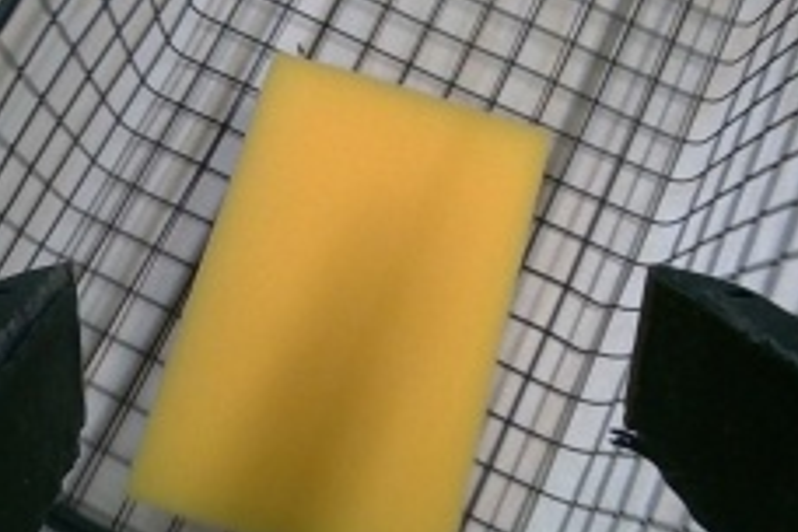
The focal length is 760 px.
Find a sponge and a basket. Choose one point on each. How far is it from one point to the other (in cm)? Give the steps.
Sponge: at (344, 316), depth ≈ 16.1 cm
Basket: at (754, 68), depth ≈ 21.4 cm
Difference across the image ≈ 13.7 cm
Depth difference = 21.4 − 16.1 = 5.3 cm
Total distance = √(difference across the image² + depth difference²) = √(13.7² + 5.3²) = 14.7 cm
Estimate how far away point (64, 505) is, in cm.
18.8
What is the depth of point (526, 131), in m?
0.17
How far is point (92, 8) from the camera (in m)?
0.22
